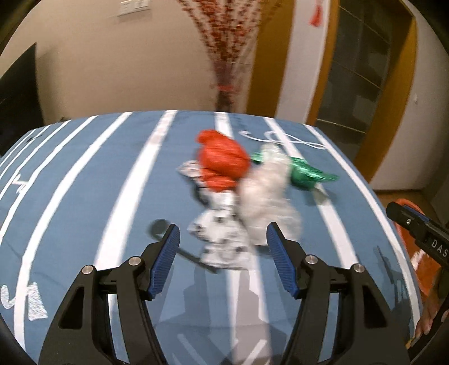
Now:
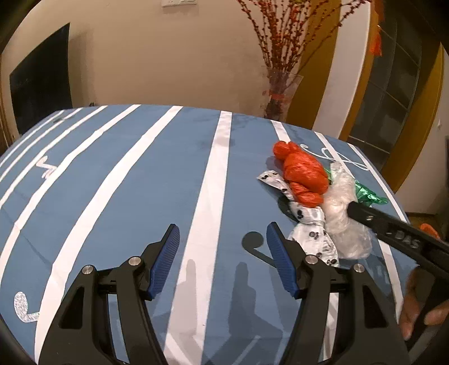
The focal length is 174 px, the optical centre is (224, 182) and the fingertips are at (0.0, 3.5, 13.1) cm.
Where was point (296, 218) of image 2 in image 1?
[204, 204]
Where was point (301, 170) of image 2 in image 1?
[209, 155]
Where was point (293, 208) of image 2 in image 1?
[202, 194]
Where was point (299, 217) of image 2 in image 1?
[206, 203]
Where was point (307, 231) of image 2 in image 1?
[212, 217]
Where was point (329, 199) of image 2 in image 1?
[246, 181]
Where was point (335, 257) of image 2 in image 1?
[246, 244]
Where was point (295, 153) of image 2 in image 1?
[210, 139]
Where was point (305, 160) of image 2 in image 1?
[216, 144]
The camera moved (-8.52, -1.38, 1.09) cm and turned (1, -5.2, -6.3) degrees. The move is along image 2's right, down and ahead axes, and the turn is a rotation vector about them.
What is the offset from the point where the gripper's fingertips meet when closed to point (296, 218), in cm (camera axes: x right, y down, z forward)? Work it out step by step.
In image 1: (204, 204)
Lens distortion: too large to triangulate
Depth ≈ 18.2 cm
Right of the camera ≈ 8.2 cm
Down from the camera ≈ 4.1 cm
From the fingertips = (right, down, depth) - fingertips = (8.2, 4.1, 18.2) - (0.0, 3.5, 13.1) = (8.2, 0.6, 5.1) cm
If I closed now, would that point be between the fingertips? no
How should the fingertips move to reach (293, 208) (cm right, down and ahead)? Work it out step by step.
In image 1: (202, 194)
Lens distortion: small
Corrected for the turn = (202, 194) rotated by (-1, 5.2, 6.3) degrees = (217, 195)
Parallax in x = 217 - 293 = -76 px
Pixels from centre = 217 - 224 = -7 px
Depth = (focal length × move right - pixels from centre × move ahead) / parallax = (174 × (-8.52) - (-7) × 1.09) / (-76) = (-1482.48 - (-7.63)) / (-76) = -1474.85 / (-76) = 19.4 cm
Right of the camera ≈ 8.3 cm
Down from the camera ≈ 3.1 cm
From the fingertips = (right, down, depth) - fingertips = (8.3, 3.1, 19.4) - (0.0, 3.5, 13.1) = (8.3, -0.4, 6.3) cm
If I closed now, would that point be between the fingertips? no
